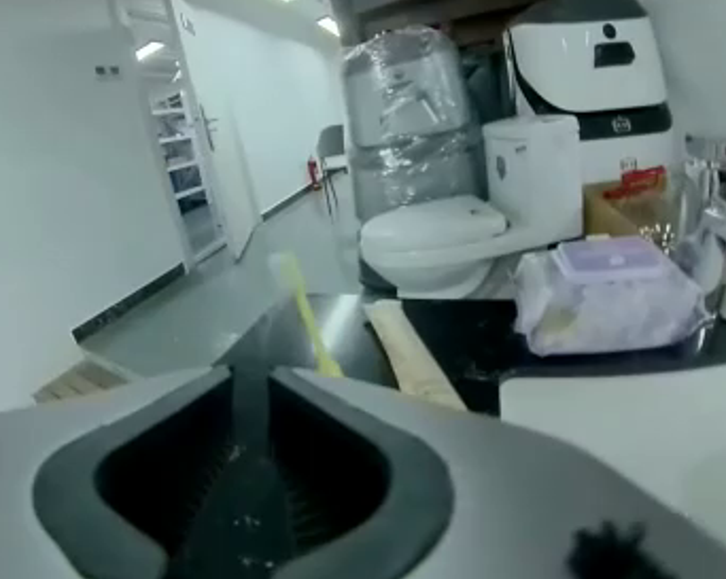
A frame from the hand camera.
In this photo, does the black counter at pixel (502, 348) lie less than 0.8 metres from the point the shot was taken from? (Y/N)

Y

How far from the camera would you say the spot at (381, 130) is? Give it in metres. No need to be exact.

1.22 metres

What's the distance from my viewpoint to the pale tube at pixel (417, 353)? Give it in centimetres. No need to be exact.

32 centimetres

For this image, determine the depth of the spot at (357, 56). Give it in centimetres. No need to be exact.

109 centimetres

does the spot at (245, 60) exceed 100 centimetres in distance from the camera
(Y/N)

Y

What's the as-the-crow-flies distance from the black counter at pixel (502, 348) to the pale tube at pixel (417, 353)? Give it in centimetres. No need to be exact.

9 centimetres

